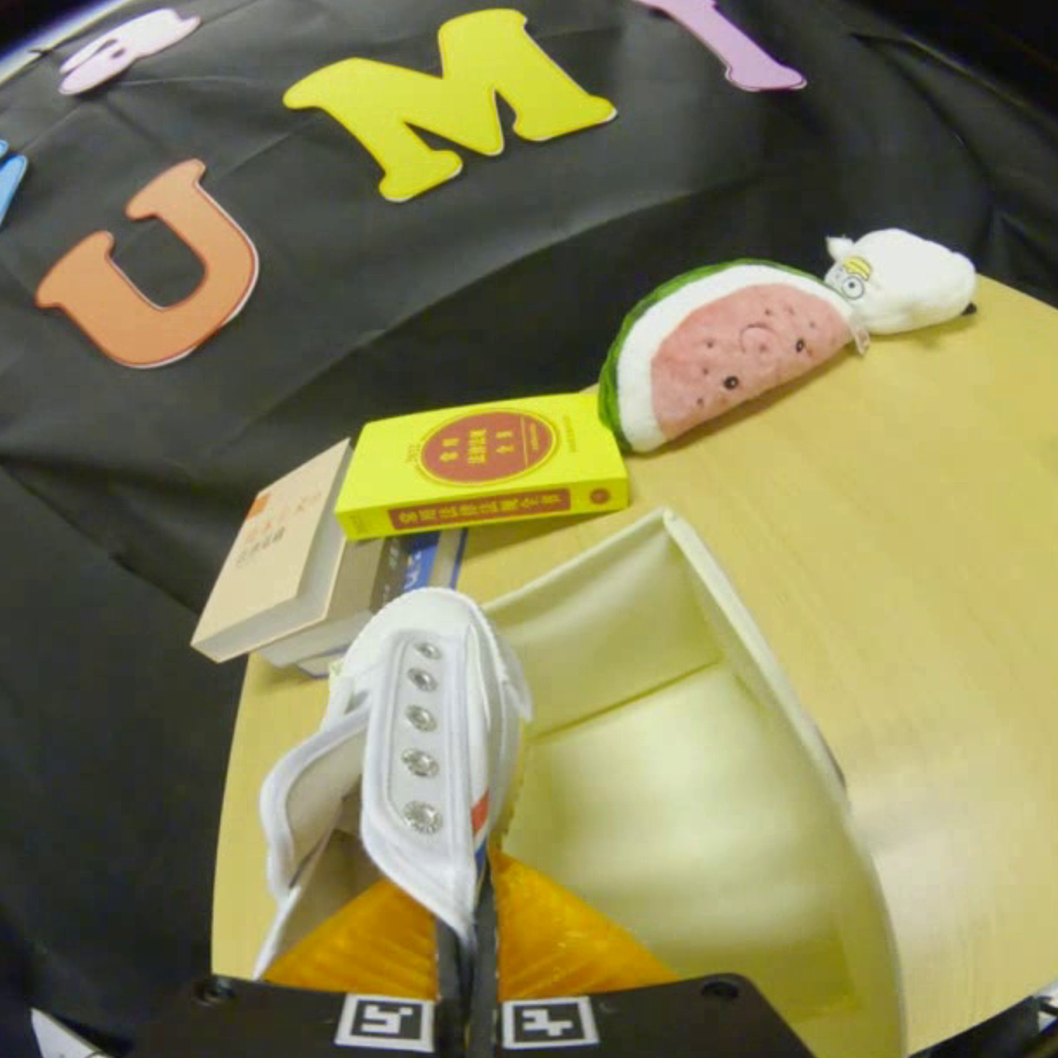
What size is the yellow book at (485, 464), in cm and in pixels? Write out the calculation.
True size ≈ 26.0 cm
Opposite edges: (345, 480), (618, 449)
Size in the image = √((618 − 345)² + (480 − 449)²) = 275 px
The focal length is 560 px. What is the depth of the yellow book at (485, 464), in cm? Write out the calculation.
Depth = focal length × true size / size in the image = 560 × 26.0 / 275 = 52.9 cm
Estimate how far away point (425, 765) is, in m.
0.14
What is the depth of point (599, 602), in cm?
27.7
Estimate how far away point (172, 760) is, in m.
0.80
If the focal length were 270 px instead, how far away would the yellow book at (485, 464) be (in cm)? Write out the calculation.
Depth = focal length × true size / size in the image = 270 × 26.0 / 275 = 25.5 cm
